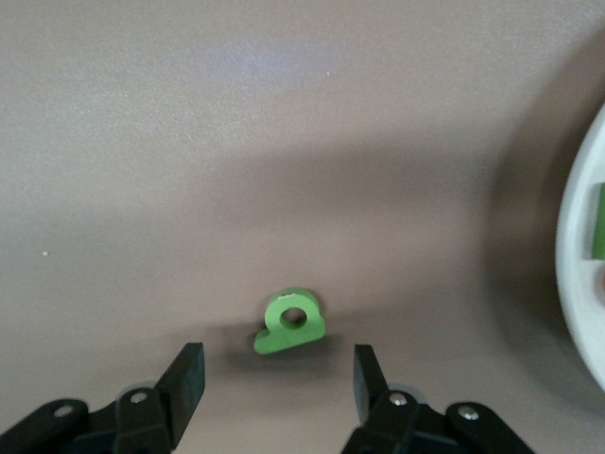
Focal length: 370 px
distance from camera to point [504, 435]: 95 millimeters
point [538, 214] camera range: 153 millimeters
point [65, 59] z distance from camera: 144 millimeters
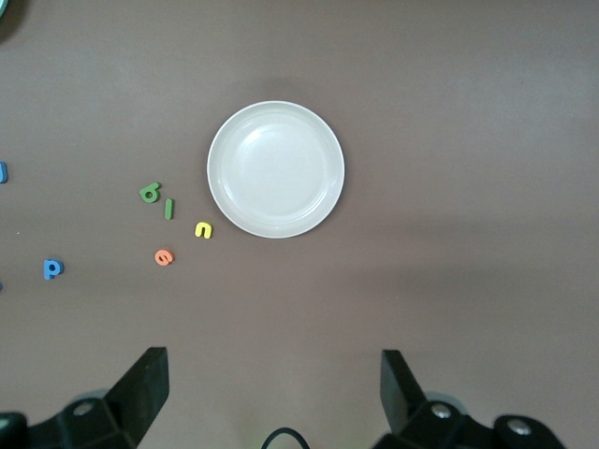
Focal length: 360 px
distance from camera to point [124, 85]: 523 millimeters
point [465, 83] camera range: 526 millimeters
point [81, 342] z distance from camera: 614 millimeters
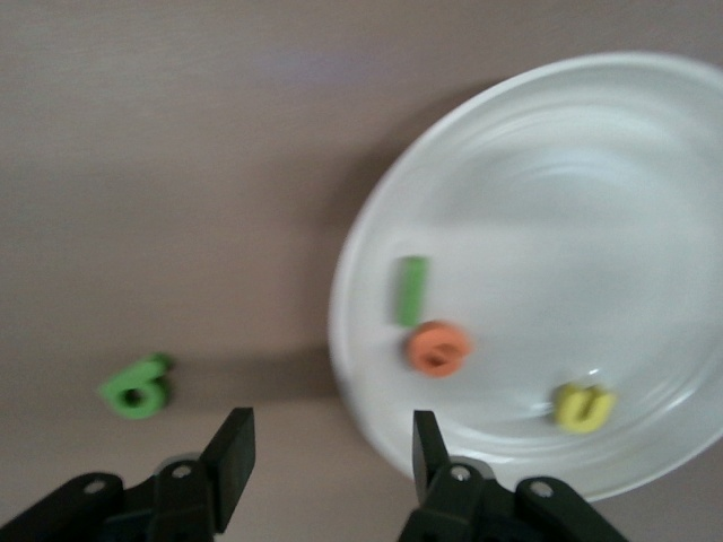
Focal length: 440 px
distance from camera to point [697, 488]: 243 millimeters
point [681, 500] camera range: 246 millimeters
point [289, 136] z distance from camera: 174 millimeters
